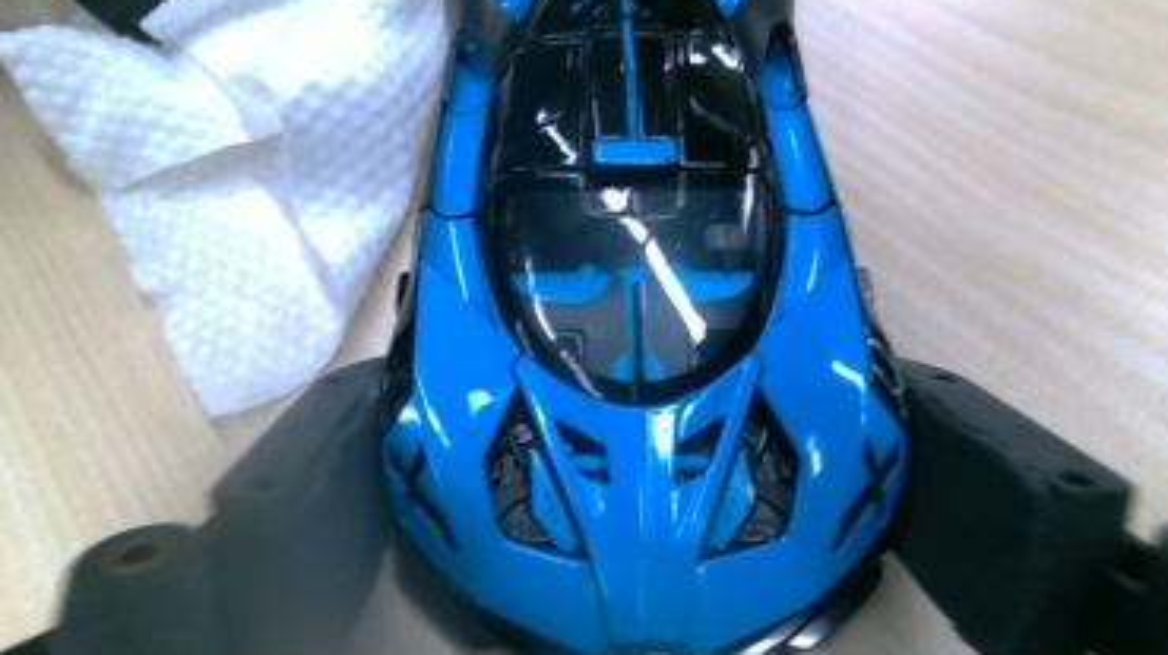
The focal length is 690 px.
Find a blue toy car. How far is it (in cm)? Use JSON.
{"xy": [647, 412], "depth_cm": 8.7}
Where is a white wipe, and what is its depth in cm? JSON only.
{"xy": [242, 134], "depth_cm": 12.9}
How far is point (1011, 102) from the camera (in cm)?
14.6
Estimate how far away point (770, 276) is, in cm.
9.5
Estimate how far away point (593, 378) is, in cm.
9.0
